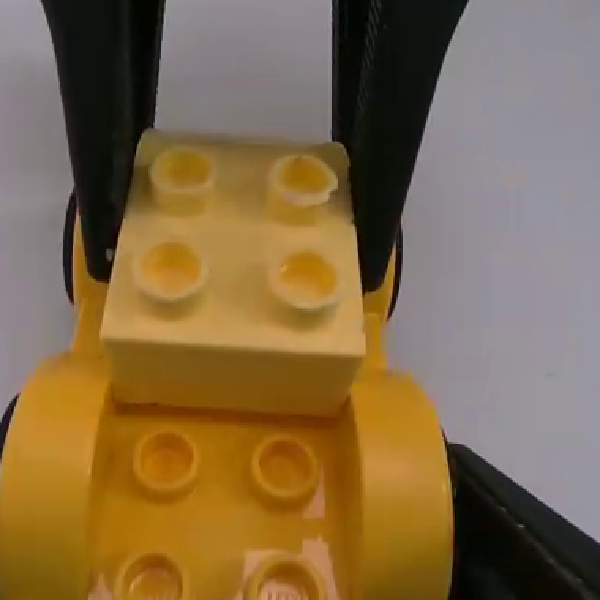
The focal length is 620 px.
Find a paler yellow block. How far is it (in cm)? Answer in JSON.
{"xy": [237, 289], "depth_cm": 8.0}
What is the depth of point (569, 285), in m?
0.140
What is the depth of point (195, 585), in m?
0.075
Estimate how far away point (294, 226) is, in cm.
8.6
